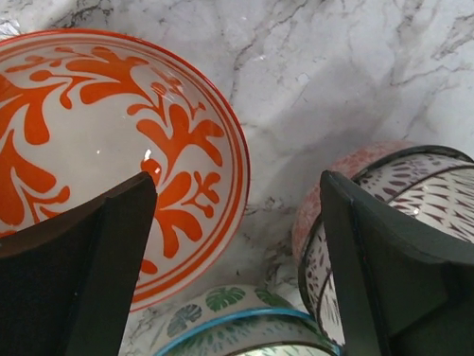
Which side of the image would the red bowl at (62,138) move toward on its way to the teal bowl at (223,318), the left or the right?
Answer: right
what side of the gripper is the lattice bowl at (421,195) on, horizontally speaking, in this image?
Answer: right
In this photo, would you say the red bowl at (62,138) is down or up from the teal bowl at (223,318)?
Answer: up
